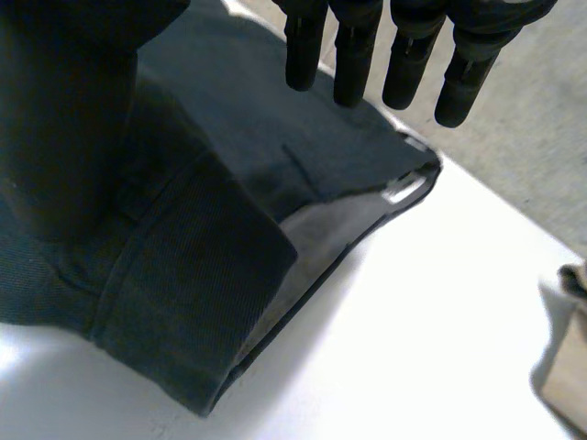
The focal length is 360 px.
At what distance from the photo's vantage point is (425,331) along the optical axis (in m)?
0.217

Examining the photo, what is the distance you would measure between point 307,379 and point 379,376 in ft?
0.138

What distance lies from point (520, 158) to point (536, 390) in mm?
411

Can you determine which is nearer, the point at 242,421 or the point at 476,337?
the point at 242,421

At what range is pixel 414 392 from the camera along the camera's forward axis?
7.02 inches

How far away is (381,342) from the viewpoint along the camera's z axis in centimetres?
19.4

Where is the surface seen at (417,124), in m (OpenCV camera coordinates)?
(0.207, -0.151, 0.585)

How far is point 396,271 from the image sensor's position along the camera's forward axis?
250mm

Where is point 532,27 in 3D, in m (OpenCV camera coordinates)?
(0.324, -0.253, 0.479)

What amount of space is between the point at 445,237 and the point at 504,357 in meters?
0.121

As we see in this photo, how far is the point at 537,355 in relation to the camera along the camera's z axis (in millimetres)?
254

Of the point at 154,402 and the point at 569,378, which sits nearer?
the point at 154,402

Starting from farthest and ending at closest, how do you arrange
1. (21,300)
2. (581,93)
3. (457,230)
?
(581,93) > (457,230) > (21,300)

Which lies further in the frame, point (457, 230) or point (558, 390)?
point (457, 230)

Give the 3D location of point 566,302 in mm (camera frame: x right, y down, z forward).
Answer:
(266, 82, 344)

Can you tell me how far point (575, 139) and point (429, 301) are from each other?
1.394 feet

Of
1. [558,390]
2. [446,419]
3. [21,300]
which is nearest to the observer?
[21,300]

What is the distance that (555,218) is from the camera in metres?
0.534

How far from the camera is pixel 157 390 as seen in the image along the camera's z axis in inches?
4.88

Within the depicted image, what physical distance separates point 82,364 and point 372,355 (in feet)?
0.429

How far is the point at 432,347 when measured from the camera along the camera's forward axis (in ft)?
0.686

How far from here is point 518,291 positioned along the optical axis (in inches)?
12.53

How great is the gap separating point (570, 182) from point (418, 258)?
0.390 meters
